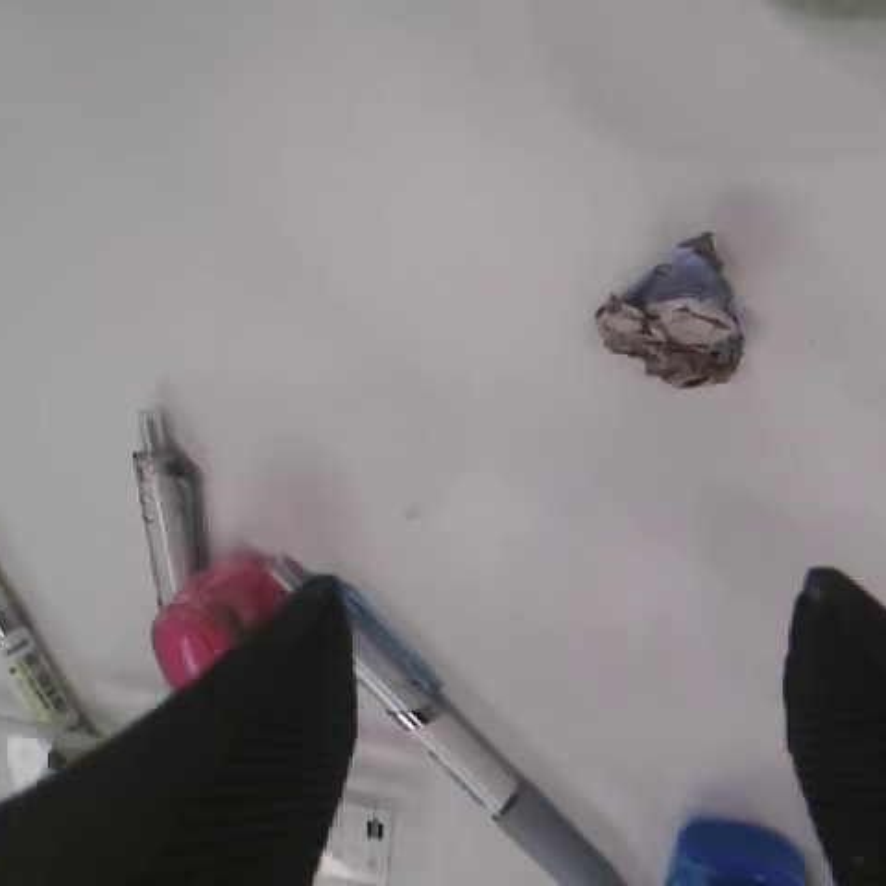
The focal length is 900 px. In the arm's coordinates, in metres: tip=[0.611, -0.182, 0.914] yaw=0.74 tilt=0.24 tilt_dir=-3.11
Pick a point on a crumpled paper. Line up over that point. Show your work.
Crumpled paper: pixel (674, 320)
Spot straight below the gripper: (642, 382)
Offset right in the picture: about 0.009 m
Offset up in the picture: about 0.020 m
Picture right, in the arm's axes = (cos(yaw), sin(yaw)) = (cos(0.74), sin(0.74)) = (0.738, 0.674)
Picture up, in the arm's axes = (-sin(yaw), cos(yaw)) = (-0.674, 0.738)
Move = offset right * picture right + offset up * picture up = 0.009 * (0.738, 0.674) + 0.020 * (-0.674, 0.738) = (-0.007, 0.021) m
Target = tip + move = (0.611, -0.182) + (-0.007, 0.021) = (0.604, -0.161) m
Length of the move = sqrt((-0.007)^2 + 0.021^2) = 0.022 m
Lined up to begin with (within 0.02 m)? 0.022 >= 0.02, so no
